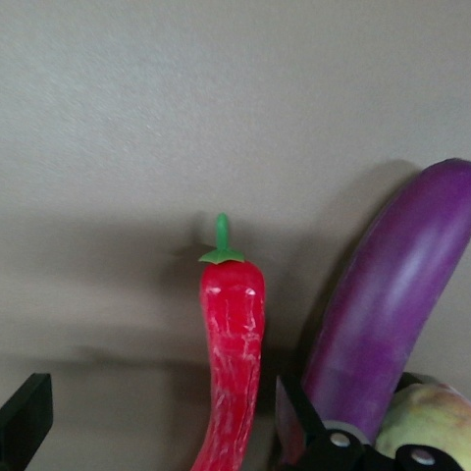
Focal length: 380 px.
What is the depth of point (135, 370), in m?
0.19
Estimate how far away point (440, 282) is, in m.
0.16
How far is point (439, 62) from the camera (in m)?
0.18
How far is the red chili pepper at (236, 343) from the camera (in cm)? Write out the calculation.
True size ≈ 2.4 cm
Edges: (207, 342), (261, 344)
Apparent size = √((261 - 207)² + (344 - 342)²) = 54 px
Distance from the camera = focal length × true size / apparent size = 380 × 2.4 / 54 = 16.9 cm
